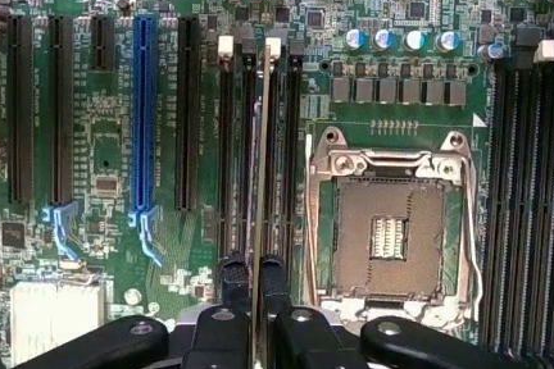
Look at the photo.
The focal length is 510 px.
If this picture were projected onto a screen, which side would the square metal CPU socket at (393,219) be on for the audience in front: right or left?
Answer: Right
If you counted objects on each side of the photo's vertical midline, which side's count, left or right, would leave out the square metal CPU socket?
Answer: Left
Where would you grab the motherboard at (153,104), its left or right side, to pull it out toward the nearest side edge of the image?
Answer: Left
